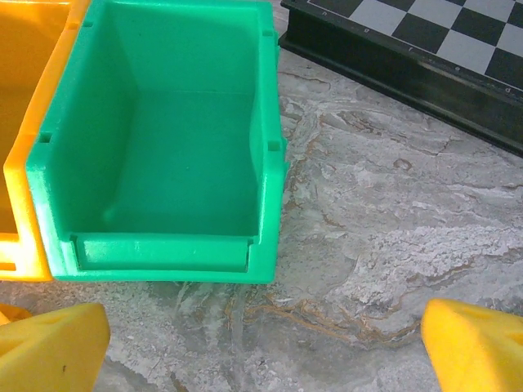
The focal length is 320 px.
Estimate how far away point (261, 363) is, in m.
0.18
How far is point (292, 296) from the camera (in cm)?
20.4
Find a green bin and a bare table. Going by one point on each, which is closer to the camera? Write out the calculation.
Green bin: at (155, 249), depth: about 16.9 cm
Bare table: at (368, 212), depth: about 23.4 cm
Compare the depths: 16.9 < 23.4
Closer to the camera: green bin
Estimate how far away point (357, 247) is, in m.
0.22
